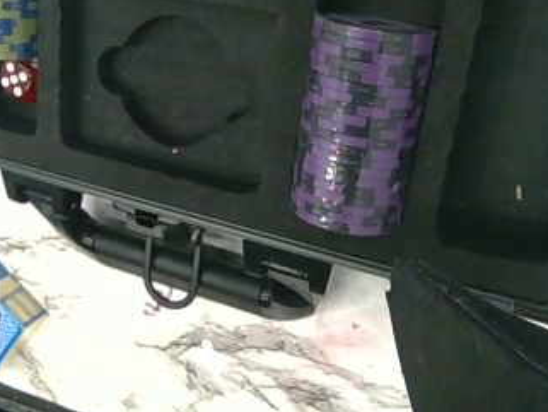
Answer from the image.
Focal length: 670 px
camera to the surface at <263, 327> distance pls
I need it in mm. About 331 millimetres.
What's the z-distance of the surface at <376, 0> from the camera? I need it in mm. About 232 millimetres.
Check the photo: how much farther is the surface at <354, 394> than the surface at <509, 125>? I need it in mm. About 91 millimetres.
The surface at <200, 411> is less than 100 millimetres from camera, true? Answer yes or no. No.
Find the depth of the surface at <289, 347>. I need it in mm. About 330 millimetres.
